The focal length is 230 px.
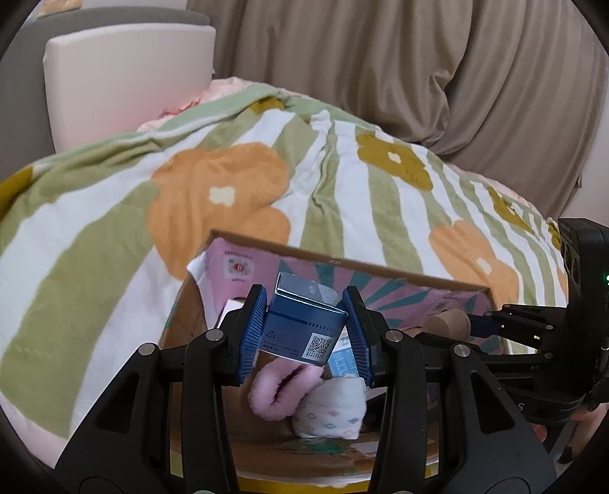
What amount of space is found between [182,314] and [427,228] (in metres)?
0.46

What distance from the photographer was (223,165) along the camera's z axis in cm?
36.7

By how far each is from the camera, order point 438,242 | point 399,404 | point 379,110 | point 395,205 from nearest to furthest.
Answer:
point 399,404
point 438,242
point 395,205
point 379,110

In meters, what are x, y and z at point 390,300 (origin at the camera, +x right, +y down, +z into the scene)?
(0.088, 0.071, 0.221)

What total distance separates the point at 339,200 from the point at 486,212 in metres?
0.56

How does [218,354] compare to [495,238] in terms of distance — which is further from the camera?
[495,238]

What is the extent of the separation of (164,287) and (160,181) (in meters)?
0.16

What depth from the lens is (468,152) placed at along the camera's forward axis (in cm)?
87.5

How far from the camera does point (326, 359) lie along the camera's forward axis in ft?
0.36

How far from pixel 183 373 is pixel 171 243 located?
0.709ft

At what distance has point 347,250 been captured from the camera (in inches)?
13.87

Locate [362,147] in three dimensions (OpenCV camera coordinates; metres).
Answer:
(0.173, -0.252, 0.653)

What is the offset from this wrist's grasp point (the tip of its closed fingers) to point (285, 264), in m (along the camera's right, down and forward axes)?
(-0.016, -0.007, 0.069)

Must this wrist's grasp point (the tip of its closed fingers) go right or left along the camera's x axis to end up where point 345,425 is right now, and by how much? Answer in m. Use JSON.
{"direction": "right", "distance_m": 0.031}

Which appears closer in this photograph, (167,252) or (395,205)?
(167,252)

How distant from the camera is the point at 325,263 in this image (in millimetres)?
198

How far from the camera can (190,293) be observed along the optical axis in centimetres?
15.4

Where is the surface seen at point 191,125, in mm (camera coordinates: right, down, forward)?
(-208, -195, 364)

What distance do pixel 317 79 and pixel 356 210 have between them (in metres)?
0.67

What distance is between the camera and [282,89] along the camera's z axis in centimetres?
75.6

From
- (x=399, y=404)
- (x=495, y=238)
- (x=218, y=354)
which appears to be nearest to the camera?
(x=399, y=404)

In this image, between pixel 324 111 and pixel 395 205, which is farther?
pixel 324 111

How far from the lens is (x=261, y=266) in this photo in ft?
0.68

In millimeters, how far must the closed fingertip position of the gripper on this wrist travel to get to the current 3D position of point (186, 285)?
86

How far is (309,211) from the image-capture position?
393 millimetres

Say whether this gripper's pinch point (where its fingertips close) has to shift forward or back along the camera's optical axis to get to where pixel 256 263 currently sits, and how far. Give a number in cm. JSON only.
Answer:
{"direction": "forward", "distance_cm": 7.4}

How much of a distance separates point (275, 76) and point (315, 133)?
1.716 ft
